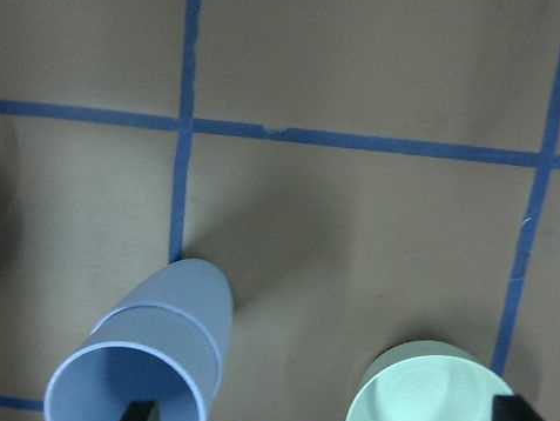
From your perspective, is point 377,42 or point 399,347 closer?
point 377,42

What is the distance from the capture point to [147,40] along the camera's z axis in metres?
0.37

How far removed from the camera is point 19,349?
17.11 inches

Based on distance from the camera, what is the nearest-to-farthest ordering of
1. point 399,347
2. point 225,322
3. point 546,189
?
point 225,322, point 546,189, point 399,347

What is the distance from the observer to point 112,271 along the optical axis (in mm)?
411

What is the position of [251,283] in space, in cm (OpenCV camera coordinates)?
(-2.1, 5.4, 40.3)

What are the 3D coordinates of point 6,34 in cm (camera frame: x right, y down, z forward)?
(-18.8, -12.1, 37.6)

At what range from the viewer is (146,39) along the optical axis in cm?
36.9

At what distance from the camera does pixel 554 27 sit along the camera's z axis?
1.127 ft

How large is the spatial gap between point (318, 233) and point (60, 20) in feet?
0.75

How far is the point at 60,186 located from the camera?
0.40 metres

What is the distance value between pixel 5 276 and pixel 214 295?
7.20 inches

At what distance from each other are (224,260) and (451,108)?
19.0cm

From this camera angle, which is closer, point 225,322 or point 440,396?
point 225,322

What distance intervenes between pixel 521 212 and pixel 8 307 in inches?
15.26

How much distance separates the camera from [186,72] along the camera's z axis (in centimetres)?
37.2

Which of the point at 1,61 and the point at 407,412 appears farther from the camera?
the point at 407,412

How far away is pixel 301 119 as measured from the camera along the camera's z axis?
0.37 m

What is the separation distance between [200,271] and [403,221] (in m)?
0.14

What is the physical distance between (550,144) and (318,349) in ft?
0.71

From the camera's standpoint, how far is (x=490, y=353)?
1.309 feet

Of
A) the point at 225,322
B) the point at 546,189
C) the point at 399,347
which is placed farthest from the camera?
the point at 399,347

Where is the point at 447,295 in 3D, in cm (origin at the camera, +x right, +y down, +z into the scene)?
(12.0, 6.1, 39.1)
